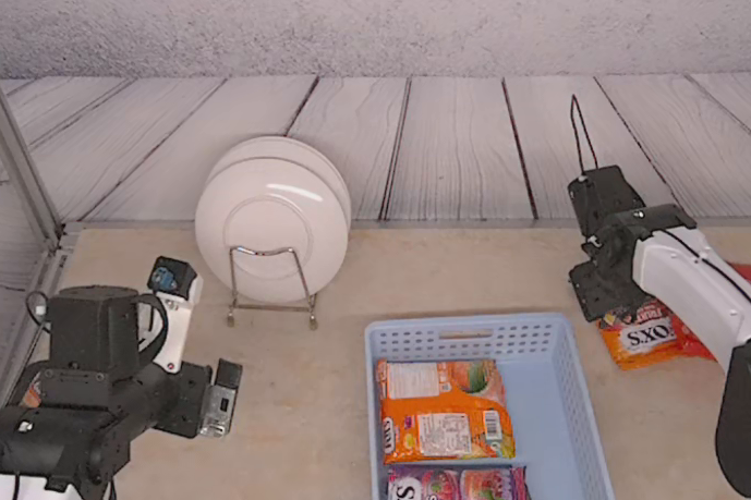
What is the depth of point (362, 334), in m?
1.00
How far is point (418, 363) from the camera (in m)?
1.02
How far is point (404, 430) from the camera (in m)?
0.97
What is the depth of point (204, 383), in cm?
69.8
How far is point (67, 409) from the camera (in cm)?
58.0
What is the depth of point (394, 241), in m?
1.22
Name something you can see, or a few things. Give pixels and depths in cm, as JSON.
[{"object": "white plate", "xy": [271, 215], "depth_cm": 103.2}, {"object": "wire plate stand", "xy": [311, 309], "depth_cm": 110.4}]
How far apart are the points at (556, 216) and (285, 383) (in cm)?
50.2
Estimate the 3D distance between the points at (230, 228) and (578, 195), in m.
0.43
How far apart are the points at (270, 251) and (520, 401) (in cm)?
36.5
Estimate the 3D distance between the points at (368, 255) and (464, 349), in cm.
23.7
